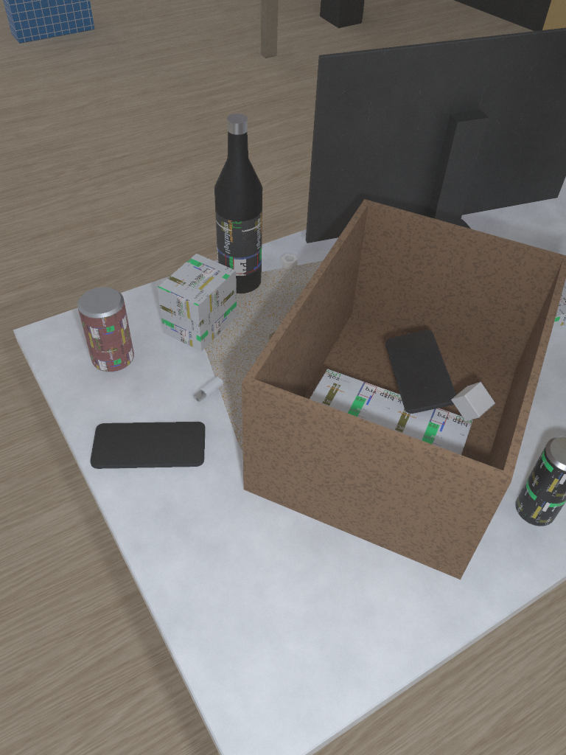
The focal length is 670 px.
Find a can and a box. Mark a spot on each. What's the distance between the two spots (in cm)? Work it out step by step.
Can: at (106, 329), depth ≈ 97.3 cm
Box: at (198, 301), depth ≈ 101.1 cm
Offset across the image ≈ 13.5 cm
Depth offset = 101.1 - 97.3 = 3.8 cm
Distance = sqrt(offset across the image^2 + depth offset^2) = sqrt(13.5^2 + 3.8^2) = 14.0 cm
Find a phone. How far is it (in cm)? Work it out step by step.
Position in the image: (148, 444)
Edges: (92, 446), (204, 443)
Apparent size = sqrt((204 - 92)^2 + (446 - 443)^2) = 112 px
Actual size ≈ 15.4 cm
Depth = focal length * actual size / apparent size = 670 * 15.4 / 112 = 92.1 cm
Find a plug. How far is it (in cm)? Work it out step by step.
Position in the image: (208, 388)
Edges: (195, 399), (220, 380)
Apparent size = sqrt((220 - 195)^2 + (399 - 380)^2) = 31 px
Actual size ≈ 4.9 cm
Depth = focal length * actual size / apparent size = 670 * 4.9 / 31 = 105.9 cm
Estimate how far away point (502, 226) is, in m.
1.337
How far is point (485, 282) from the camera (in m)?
0.992
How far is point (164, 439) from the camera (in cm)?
95.3
